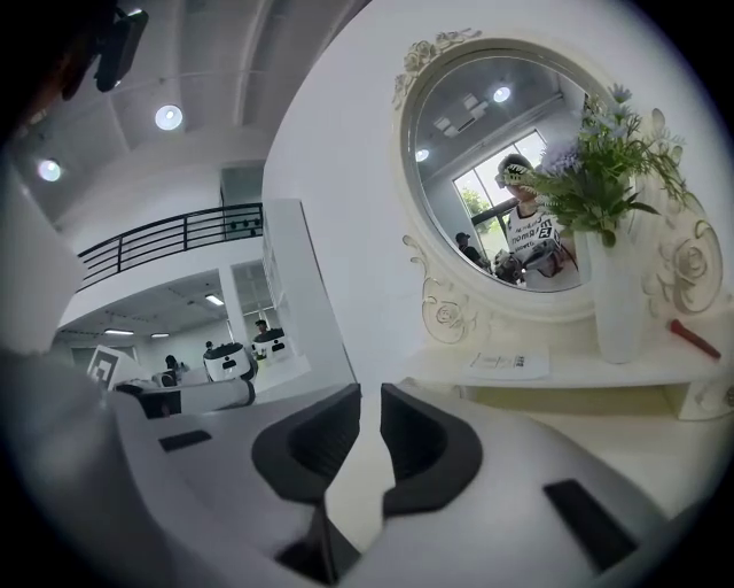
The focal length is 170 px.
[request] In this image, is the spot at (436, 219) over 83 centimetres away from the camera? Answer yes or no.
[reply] no
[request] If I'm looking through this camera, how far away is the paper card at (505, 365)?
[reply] I'd say 27.1 centimetres.
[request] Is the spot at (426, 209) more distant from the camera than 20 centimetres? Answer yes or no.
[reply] yes
